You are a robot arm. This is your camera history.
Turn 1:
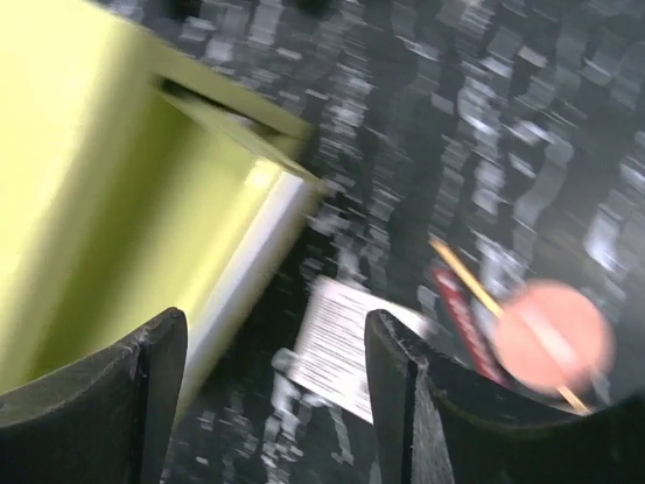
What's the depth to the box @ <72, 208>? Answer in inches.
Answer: 11.0
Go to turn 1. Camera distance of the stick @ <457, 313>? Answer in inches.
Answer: 12.7
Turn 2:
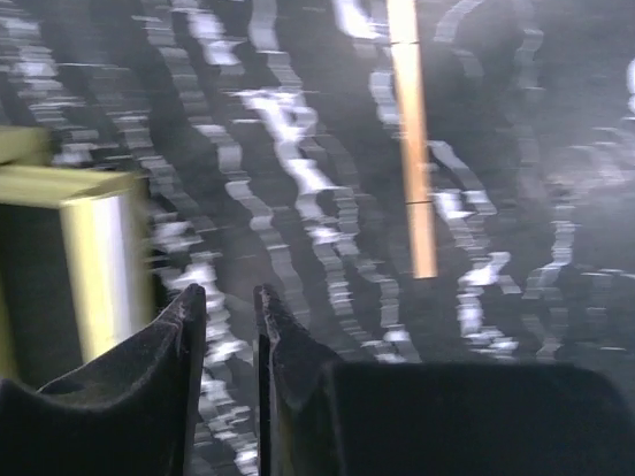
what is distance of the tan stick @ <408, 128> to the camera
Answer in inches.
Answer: 9.6
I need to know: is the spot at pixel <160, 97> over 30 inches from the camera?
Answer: No
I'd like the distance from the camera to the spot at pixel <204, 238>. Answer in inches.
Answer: 11.5
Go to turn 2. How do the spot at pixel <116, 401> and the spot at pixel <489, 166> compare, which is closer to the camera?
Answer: spot at pixel <116, 401>
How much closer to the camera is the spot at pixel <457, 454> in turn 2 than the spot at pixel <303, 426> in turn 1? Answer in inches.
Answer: 13.3
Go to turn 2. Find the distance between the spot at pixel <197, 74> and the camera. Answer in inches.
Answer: 10.2
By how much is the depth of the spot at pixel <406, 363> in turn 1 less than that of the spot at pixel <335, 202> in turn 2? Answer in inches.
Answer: 6.6
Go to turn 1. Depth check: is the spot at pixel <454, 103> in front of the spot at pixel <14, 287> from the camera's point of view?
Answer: No
